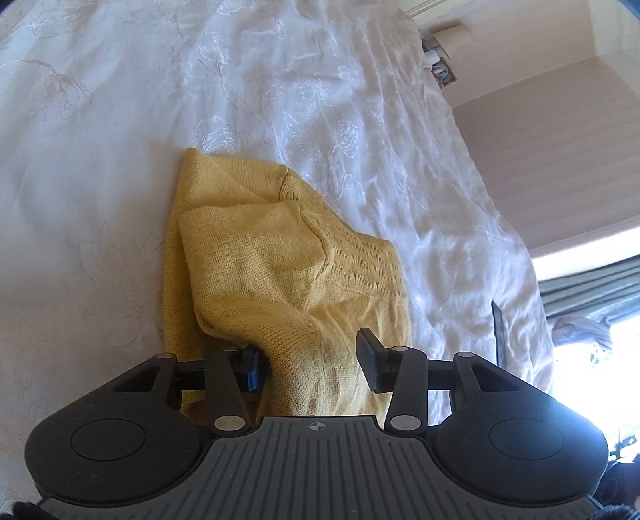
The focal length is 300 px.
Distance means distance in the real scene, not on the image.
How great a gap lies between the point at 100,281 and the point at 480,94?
2.583 meters

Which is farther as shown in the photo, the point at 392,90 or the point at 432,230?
the point at 392,90

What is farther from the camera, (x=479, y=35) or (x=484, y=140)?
(x=484, y=140)

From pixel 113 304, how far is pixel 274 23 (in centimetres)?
36.0

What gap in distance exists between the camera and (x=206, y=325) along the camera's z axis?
12.3 cm

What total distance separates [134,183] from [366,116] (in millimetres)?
350

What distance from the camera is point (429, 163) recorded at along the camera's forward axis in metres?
0.533

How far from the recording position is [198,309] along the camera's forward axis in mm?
124

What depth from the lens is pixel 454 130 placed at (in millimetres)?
869

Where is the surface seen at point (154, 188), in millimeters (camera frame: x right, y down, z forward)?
(-93, -46, 147)

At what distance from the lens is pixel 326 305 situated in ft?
0.633

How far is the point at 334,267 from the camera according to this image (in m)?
0.206

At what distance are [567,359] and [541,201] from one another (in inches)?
34.61

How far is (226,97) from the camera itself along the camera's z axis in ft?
0.672

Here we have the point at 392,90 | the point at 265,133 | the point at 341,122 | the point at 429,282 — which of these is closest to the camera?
the point at 265,133

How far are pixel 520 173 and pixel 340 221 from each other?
1.812 m

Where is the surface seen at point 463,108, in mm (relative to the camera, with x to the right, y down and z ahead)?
(1146, -1273, 1917)

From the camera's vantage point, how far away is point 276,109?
24.7 centimetres

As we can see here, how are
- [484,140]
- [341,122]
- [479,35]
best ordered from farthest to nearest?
1. [484,140]
2. [479,35]
3. [341,122]

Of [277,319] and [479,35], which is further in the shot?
[479,35]

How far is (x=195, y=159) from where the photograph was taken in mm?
165

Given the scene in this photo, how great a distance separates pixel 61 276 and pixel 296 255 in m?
0.135

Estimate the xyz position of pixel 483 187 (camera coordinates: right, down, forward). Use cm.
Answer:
(53.8, -26.6, 84.2)
